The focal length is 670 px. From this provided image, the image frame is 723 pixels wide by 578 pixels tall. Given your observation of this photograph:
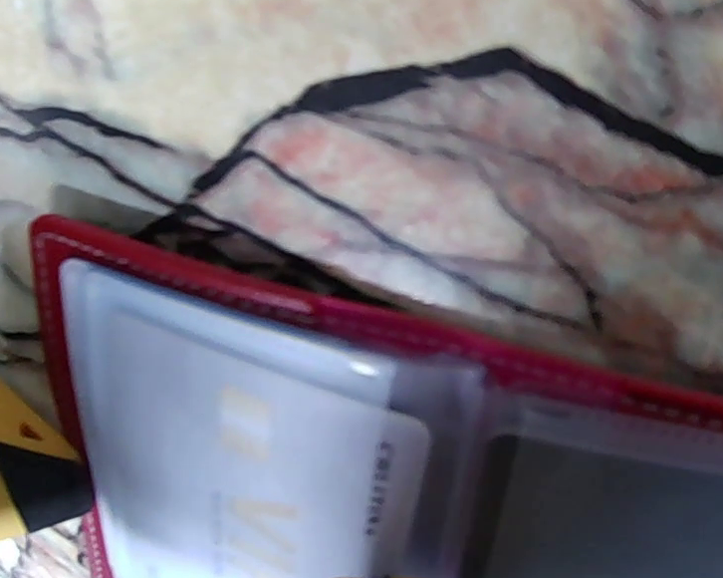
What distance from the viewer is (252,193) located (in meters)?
0.10

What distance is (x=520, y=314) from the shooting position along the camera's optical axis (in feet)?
0.28

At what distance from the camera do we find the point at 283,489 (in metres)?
0.10

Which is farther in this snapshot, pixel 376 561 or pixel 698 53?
pixel 376 561

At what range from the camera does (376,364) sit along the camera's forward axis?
0.09 meters

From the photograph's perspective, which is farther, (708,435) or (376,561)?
(376,561)

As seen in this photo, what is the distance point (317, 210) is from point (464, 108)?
25mm

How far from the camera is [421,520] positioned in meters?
0.09

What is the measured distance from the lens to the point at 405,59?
0.08 meters

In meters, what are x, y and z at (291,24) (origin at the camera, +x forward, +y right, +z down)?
(0.085, -0.010, -0.035)

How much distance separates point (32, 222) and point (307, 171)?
0.06 m

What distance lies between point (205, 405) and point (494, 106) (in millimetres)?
60

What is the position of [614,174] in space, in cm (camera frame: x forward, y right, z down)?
(7.4, 3.0, -1.3)

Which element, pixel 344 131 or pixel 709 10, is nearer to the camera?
pixel 709 10

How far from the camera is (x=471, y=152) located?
3.18 inches

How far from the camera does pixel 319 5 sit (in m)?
0.08

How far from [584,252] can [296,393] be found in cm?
4.3

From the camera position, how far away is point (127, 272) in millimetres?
101

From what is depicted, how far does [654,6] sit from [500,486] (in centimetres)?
6.4

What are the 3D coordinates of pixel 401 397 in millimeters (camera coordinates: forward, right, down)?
(86, 5, 14)

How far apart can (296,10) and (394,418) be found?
0.06 m
